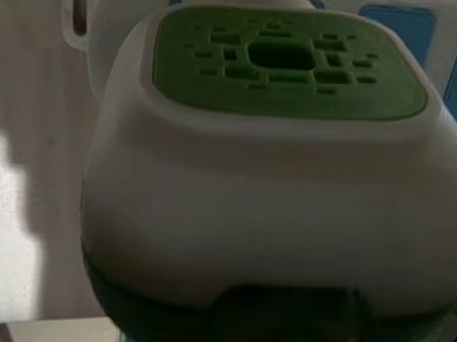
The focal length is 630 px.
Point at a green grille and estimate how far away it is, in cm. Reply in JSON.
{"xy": [245, 61], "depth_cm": 8.5}
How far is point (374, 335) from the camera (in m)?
0.07
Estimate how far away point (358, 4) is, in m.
0.14
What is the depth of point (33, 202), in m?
0.20
